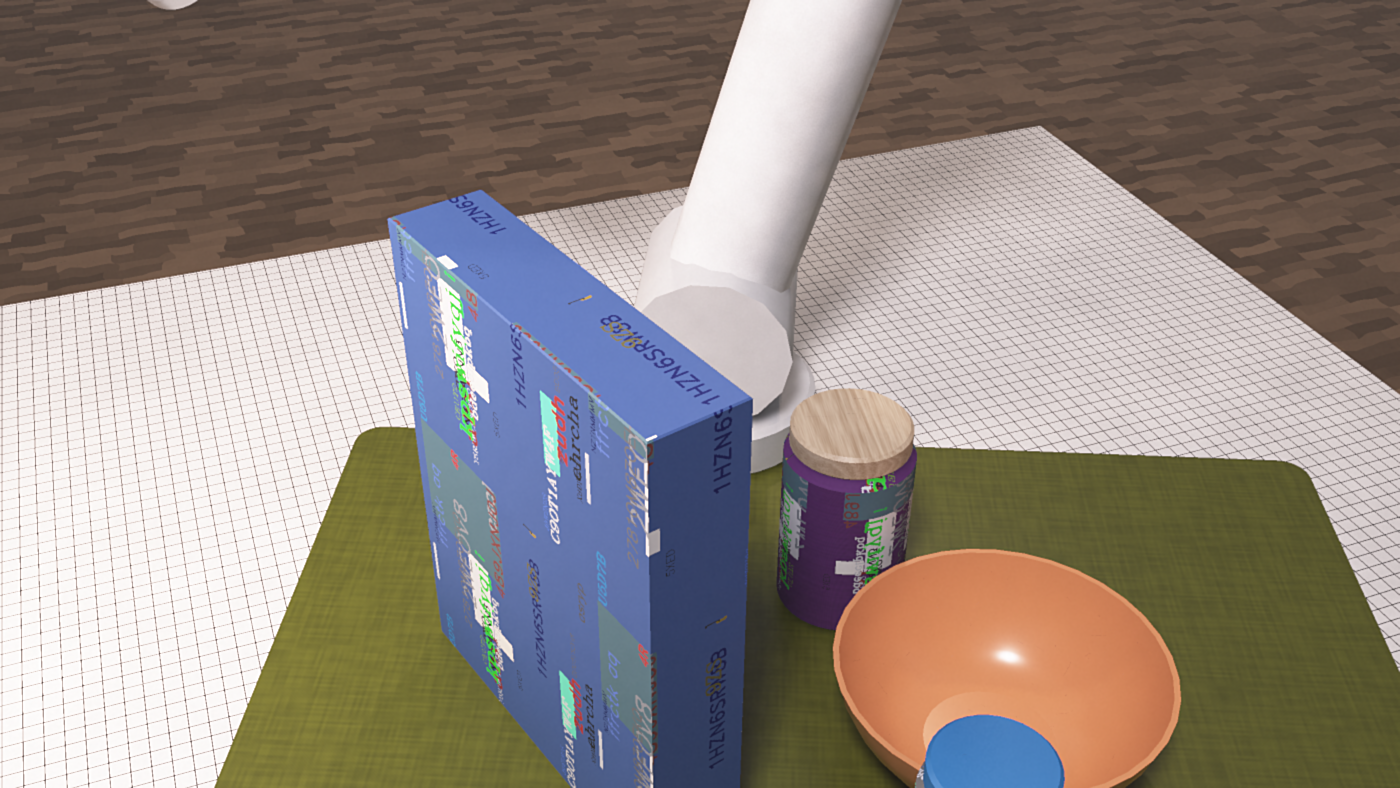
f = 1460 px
**Question:** How far does the jar at x=842, y=500 sit from the bowl at x=1006, y=662? Roughly is fine.
**Answer:** Roughly 5 inches.

**Question:** Which has more distance from the camera: the bowl at x=1006, y=662 or the box at x=577, y=501?
**Answer:** The farther one is the bowl.

**Question:** What's the camera depth reading for the jar at x=842, y=500? Roughly is fine.
**Answer:** 31 inches from the camera.

**Question:** For this image, determine the depth of the point at x=1103, y=547. Roughly is fine.
**Answer:** Approximately 36 inches.

**Question:** Could you estimate how far the point at x=119, y=466 is from the camera? Roughly is fine.
**Answer:** Roughly 38 inches.

**Question:** The point at x=954, y=547 is further than the point at x=462, y=519 by how much? Roughly is fine.
**Answer:** Roughly 6 inches.

**Question:** Am I right that the point at x=9, y=409 is closer to the camera than the point at x=929, y=276, or not?
**Answer:** Yes.

